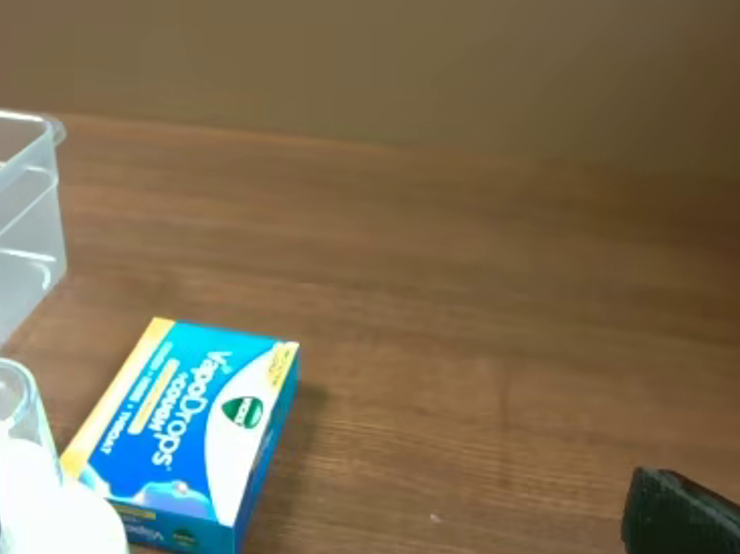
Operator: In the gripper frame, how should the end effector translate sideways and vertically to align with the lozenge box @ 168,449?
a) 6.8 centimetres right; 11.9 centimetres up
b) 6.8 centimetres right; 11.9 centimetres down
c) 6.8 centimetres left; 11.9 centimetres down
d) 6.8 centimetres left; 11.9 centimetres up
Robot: c
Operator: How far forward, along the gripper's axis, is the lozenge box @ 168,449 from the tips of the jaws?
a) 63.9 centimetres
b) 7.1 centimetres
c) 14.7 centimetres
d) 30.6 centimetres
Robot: c
